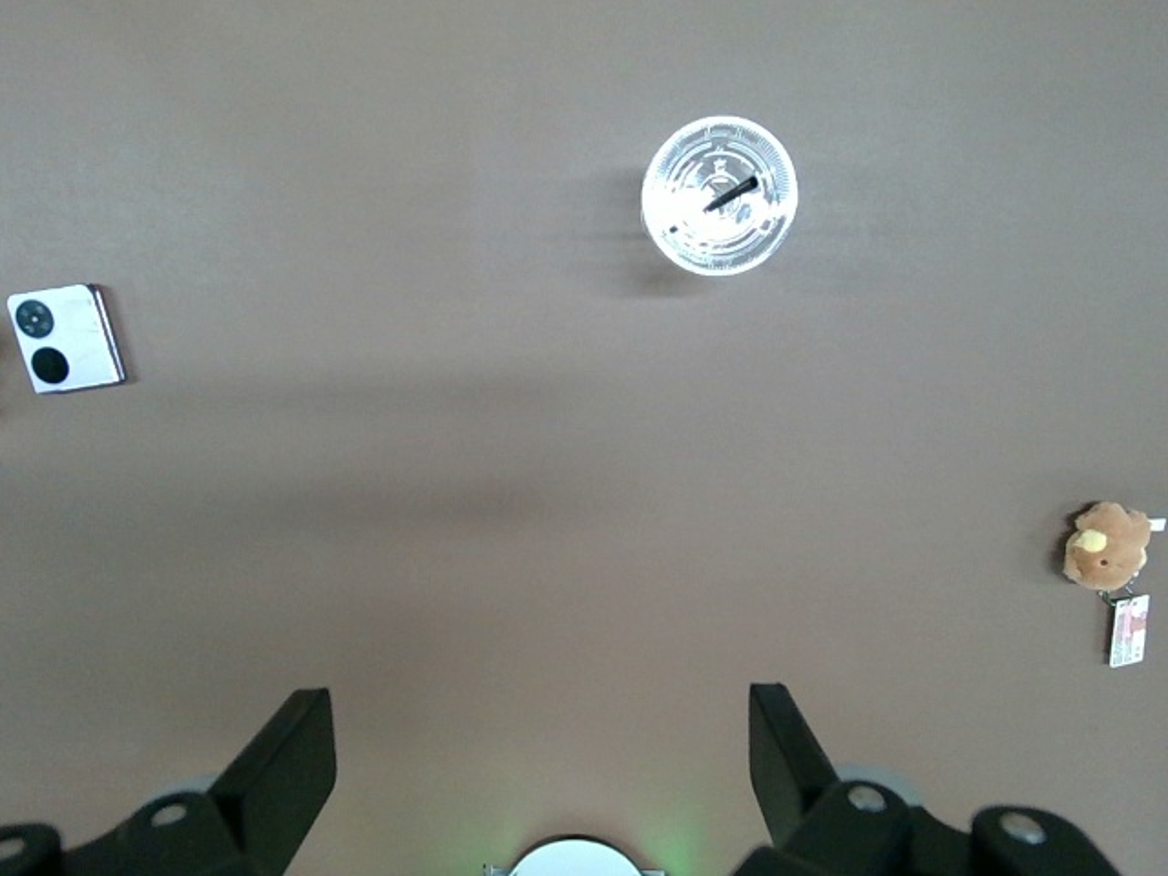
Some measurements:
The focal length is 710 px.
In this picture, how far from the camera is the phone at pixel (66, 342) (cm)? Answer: 60.8 centimetres
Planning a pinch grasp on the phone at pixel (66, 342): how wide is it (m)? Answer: 0.083 metres
